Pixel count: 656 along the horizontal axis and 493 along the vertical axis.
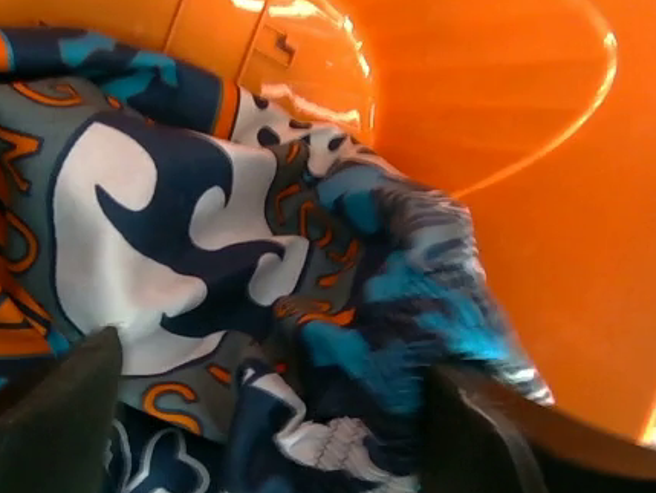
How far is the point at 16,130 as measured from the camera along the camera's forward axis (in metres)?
0.147

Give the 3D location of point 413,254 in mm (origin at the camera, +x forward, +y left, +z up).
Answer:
(133, -18, -2)

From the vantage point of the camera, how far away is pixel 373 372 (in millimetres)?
128

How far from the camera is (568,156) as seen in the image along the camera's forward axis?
0.696 ft

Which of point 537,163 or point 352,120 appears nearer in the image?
point 537,163

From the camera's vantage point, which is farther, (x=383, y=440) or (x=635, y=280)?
(x=635, y=280)

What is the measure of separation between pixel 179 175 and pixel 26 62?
0.171 feet

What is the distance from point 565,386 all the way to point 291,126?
128mm

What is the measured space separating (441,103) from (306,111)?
0.184ft

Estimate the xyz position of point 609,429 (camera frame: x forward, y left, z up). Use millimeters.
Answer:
(184, -83, -55)

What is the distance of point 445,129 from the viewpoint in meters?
0.251

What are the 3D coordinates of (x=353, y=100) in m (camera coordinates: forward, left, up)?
(0.273, -0.011, 0.066)

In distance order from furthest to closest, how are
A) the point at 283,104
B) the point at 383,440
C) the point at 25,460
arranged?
the point at 283,104
the point at 383,440
the point at 25,460

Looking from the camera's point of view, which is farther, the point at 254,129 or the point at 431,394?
the point at 254,129

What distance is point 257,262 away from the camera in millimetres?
174

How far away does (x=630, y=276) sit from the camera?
0.628 feet

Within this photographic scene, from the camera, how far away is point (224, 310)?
16.7 centimetres

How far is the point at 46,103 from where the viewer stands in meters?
0.152

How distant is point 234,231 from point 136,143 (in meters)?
0.040

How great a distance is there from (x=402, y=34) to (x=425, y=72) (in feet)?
0.059

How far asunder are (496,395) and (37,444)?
0.076 m

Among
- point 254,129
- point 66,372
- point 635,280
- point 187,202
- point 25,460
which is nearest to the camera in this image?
point 25,460

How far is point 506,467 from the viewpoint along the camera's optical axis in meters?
0.086
